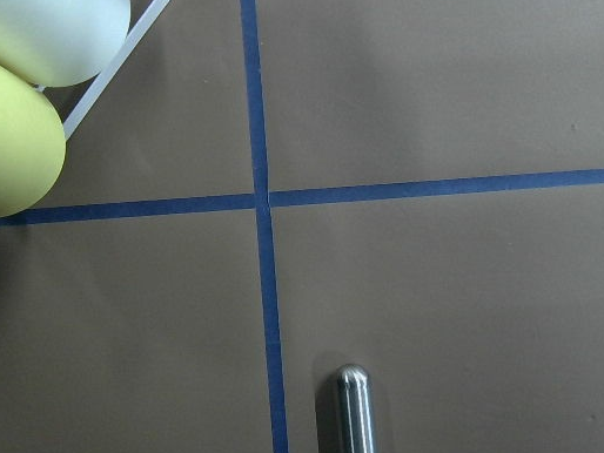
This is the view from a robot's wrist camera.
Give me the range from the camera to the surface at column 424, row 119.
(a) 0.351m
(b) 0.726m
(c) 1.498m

(a) 0.351m

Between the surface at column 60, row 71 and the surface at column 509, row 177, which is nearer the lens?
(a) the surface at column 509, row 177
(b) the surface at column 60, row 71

(b) the surface at column 60, row 71

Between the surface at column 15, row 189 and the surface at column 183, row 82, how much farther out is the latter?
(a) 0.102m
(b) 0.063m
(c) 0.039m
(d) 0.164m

(a) 0.102m

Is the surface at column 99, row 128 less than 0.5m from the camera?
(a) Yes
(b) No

(a) Yes

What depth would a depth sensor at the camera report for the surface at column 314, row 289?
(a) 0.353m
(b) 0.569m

(a) 0.353m

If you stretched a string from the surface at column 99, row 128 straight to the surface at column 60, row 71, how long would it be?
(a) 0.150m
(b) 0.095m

(b) 0.095m

